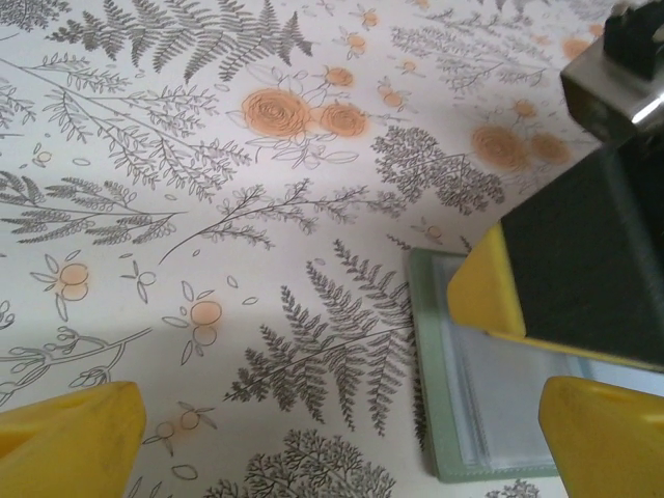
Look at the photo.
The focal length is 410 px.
What distance is pixel (584, 251) from the camera at?
Options: 7.2in | 12.5in | 4.2in | 2.4in
=> 4.2in
Which is farther away in this picture, pixel (611, 126) or pixel (332, 67)?
Options: pixel (611, 126) | pixel (332, 67)
=> pixel (332, 67)
closer to camera: the card holder near (446, 415) or pixel (211, 55)?
Options: pixel (211, 55) | the card holder near (446, 415)
=> the card holder near (446, 415)
Estimate the distance from the camera to pixel (624, 143).
Options: 4.4in | 8.3in
=> 4.4in
